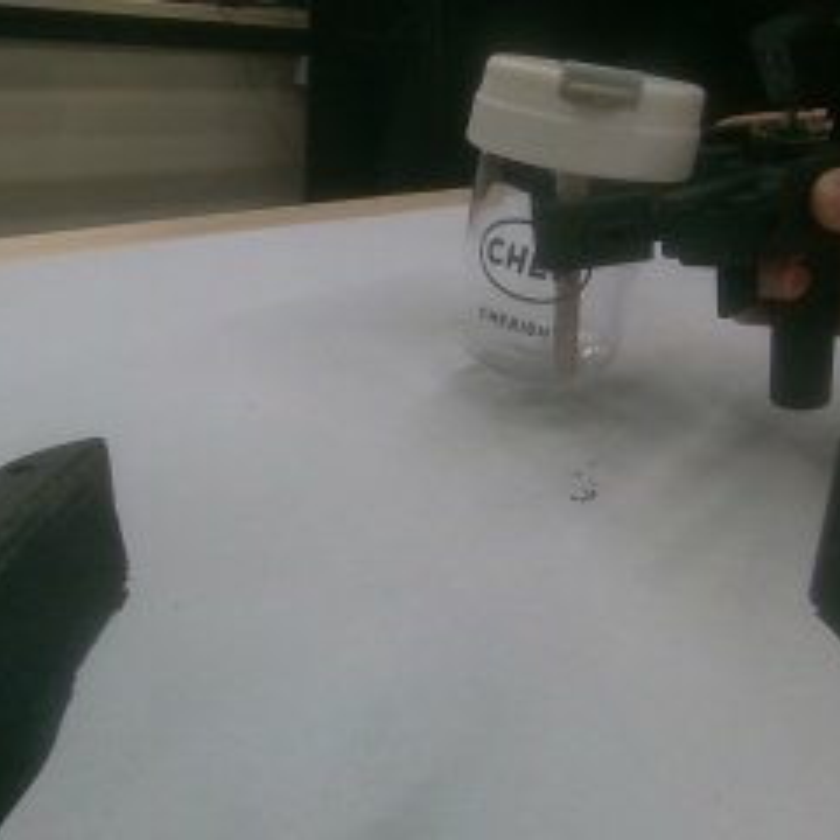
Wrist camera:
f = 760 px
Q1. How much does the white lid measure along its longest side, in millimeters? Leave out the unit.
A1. 77

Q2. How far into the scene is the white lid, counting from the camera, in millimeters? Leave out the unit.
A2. 252

